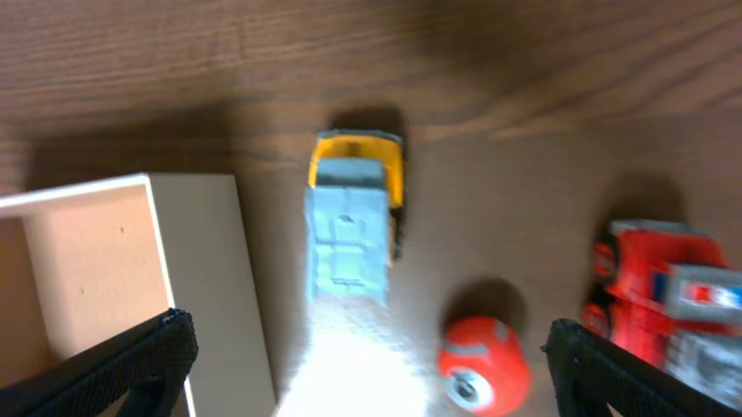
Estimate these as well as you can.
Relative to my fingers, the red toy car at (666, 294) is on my right.
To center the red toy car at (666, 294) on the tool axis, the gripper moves 162 mm to the right and 57 mm down.
